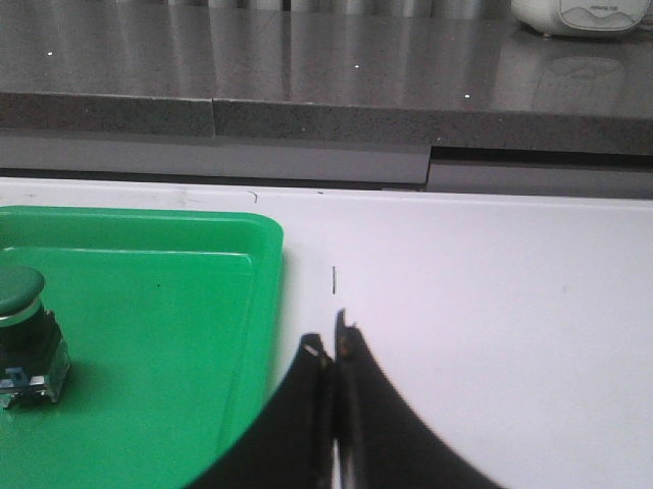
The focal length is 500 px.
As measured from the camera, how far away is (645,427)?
293mm

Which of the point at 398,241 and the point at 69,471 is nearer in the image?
the point at 69,471

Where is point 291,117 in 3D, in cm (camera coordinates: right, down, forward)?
(-3.2, -11.5, 50.1)

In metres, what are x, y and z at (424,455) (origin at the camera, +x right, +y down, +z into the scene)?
(0.013, 0.030, 0.067)

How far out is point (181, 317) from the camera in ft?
1.165

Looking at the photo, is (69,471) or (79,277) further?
(79,277)

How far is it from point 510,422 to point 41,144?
1.662 feet

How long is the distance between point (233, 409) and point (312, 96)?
34.7 centimetres

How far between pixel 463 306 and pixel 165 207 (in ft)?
0.976

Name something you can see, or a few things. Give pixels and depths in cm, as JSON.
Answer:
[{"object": "green button", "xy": [22, 330], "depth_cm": 26.1}]

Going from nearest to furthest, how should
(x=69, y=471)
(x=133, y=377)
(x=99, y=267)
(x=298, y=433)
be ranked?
1. (x=298, y=433)
2. (x=69, y=471)
3. (x=133, y=377)
4. (x=99, y=267)

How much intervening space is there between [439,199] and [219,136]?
238mm

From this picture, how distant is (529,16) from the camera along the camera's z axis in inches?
34.30

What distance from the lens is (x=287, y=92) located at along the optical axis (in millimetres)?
524

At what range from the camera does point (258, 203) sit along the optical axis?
514mm

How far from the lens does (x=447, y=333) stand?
14.00 inches

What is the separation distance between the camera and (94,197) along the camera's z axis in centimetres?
51.1

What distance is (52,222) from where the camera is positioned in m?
0.418
